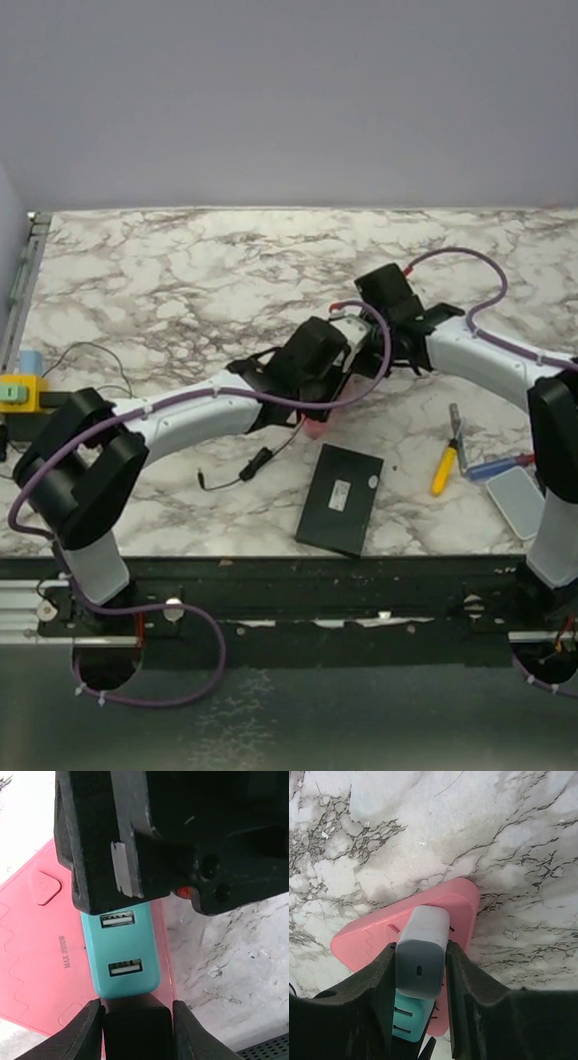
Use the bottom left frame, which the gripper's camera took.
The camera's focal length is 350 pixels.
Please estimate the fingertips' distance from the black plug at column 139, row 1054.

Around 2.4 centimetres, I'd say.

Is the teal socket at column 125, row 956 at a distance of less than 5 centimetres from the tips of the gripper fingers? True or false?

true

